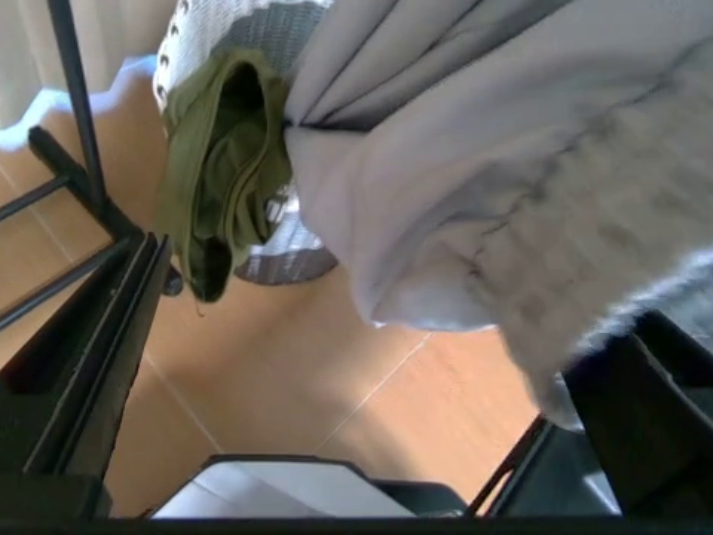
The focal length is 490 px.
- What is the true 3D distance from the spot at pixel (297, 428) to the spot at pixel (280, 498)?
- 31.6 centimetres
- Less than 200 centimetres from the camera: is that where the spot at pixel (135, 449) is? Write 1 for yes and 0 for no.
- 1
- depth check: the spot at pixel (280, 498) vs the spot at pixel (297, 428), which is farther
- the spot at pixel (297, 428)
- Of the spot at pixel (189, 498) and the spot at pixel (37, 262), which sits deeper in the scene?
- the spot at pixel (37, 262)
- What's the z-distance of the spot at pixel (134, 152) from the camera?
- 90.8 centimetres
- Depth reading at the spot at pixel (309, 446)?
- 78.8 centimetres
- how far is it the spot at pixel (135, 449) to the spot at pixel (134, 152)
- 55.2 centimetres
- Kindly provide the distance between the spot at pixel (189, 498) and the spot at pixel (37, 262).
- 53.6 centimetres
